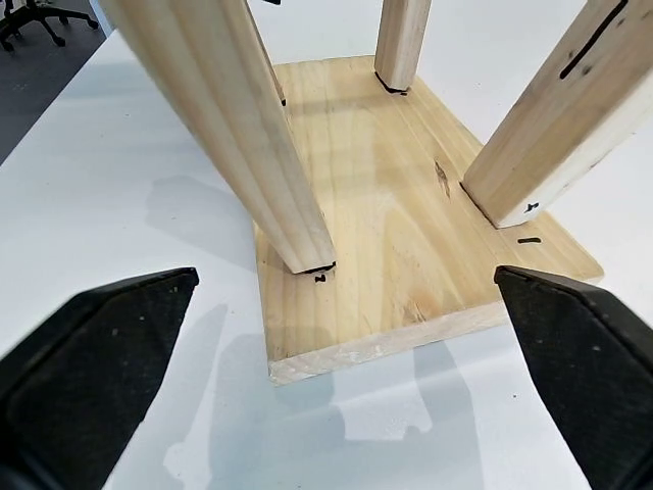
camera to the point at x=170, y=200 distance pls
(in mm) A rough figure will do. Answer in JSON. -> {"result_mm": 192}
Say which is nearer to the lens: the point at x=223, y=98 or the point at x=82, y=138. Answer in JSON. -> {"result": "point at x=223, y=98"}
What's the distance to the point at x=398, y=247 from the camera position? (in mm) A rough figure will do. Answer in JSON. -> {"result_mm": 140}
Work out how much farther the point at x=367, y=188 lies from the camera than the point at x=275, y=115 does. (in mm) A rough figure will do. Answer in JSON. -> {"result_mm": 97}
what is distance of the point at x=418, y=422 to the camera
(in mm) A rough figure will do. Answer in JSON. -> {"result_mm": 119}
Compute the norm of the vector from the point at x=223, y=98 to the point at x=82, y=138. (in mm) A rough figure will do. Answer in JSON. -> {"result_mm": 256}
